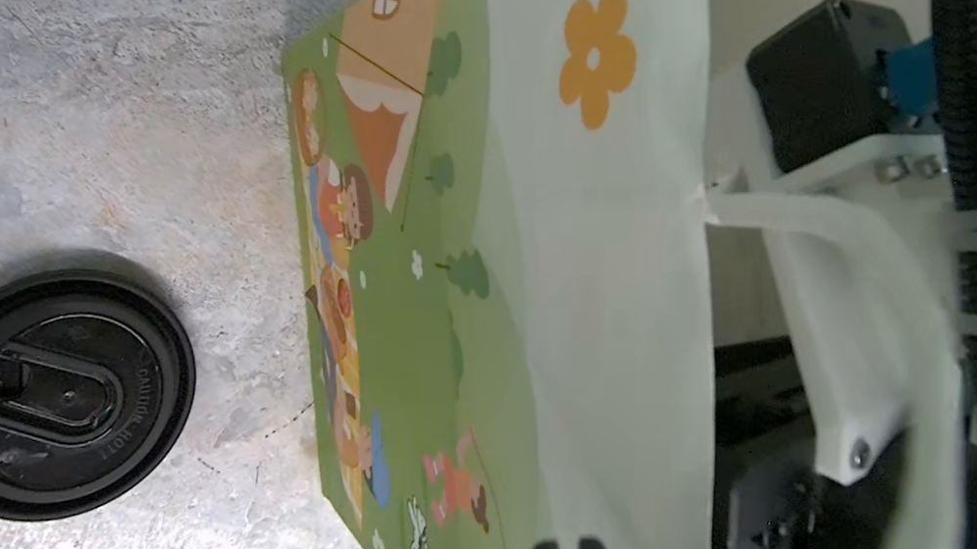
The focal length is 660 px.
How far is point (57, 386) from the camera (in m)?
0.253
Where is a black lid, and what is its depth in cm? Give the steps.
Location: (52, 406)
Opposite edges: (0, 290), (105, 501)
Size in pixels = √((105 - 0)² + (501 - 290)²) = 236 px
Actual size ≈ 8.7 cm
Distance from the camera = focal length × actual size / size in pixels = 660 × 8.7 / 236 = 24.3 cm
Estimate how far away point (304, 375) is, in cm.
32.8
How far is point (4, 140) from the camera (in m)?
0.263
